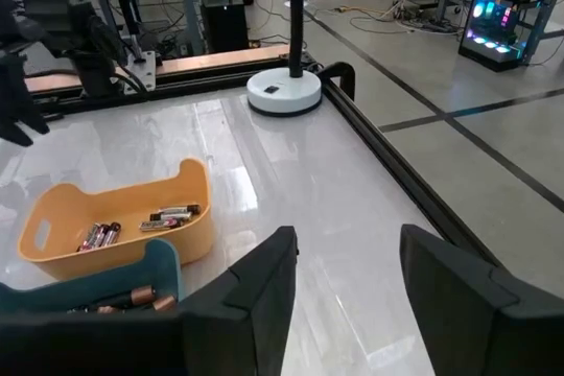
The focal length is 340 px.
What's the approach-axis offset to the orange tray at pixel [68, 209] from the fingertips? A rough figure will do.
21 cm
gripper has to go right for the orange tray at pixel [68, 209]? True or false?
false
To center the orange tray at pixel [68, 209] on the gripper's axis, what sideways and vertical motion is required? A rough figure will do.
left 26 cm; down 8 cm
